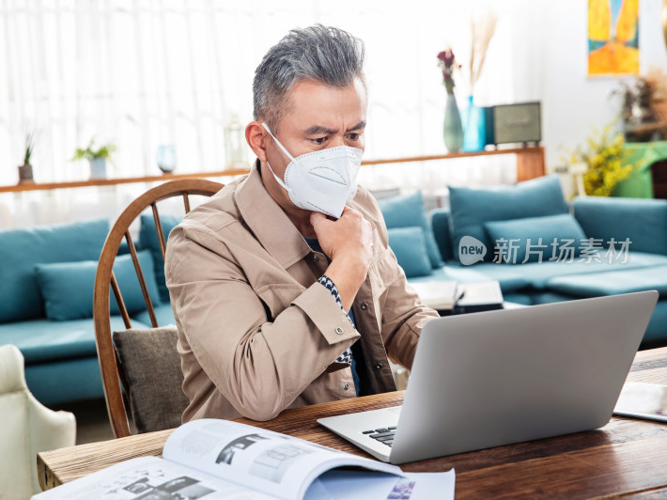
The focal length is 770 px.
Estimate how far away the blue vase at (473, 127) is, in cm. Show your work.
Edge pixels: (471, 95), (473, 151)
Actual span ≈ 34.3 cm
Span in the image = √((473 − 471)² + (151 − 95)²) = 56 px
Distance = focal length × actual span ÷ span in the image = 770 × 34.3 ÷ 56 = 471.6 cm
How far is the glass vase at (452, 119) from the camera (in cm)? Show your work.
Edge pixels: (451, 93), (454, 153)
Actual span ≈ 36.2 cm
Span in the image = √((454 − 451)² + (153 − 93)²) = 60 px
Distance = focal length × actual span ÷ span in the image = 770 × 36.2 ÷ 60 = 464.6 cm
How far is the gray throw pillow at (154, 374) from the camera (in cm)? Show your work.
Edge pixels: (144, 329), (160, 430)
Actual span ≈ 18.4 cm
Span in the image = √((160 − 144)² + (430 − 329)²) = 102 px
Distance = focal length × actual span ÷ span in the image = 770 × 18.4 ÷ 102 = 138.9 cm
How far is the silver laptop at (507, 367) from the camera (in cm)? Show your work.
Edge pixels: (317, 421), (632, 363)
Actual span ≈ 33.2 cm
Span in the image = √((632 − 317)² + (421 − 363)²) = 320 px
Distance = focal length × actual span ÷ span in the image = 770 × 33.2 ÷ 320 = 79.9 cm
